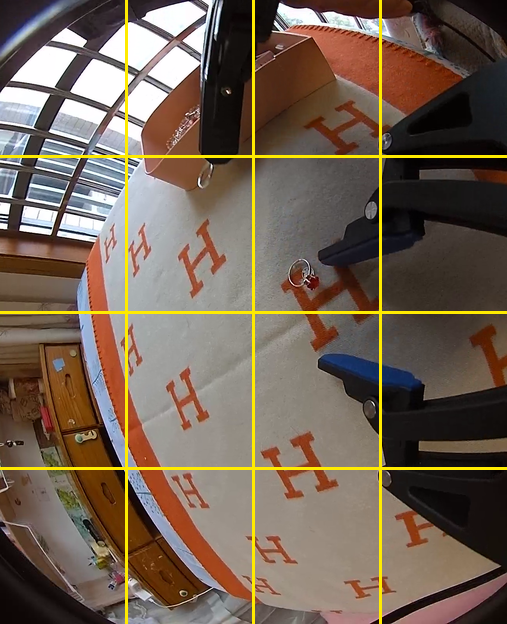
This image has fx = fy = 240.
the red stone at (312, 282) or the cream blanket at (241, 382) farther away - the cream blanket
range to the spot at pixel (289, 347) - 14.0 cm
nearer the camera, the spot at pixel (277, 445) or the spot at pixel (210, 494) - the spot at pixel (277, 445)
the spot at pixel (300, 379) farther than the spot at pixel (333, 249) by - 3.3 cm
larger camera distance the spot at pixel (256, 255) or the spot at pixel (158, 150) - the spot at pixel (158, 150)
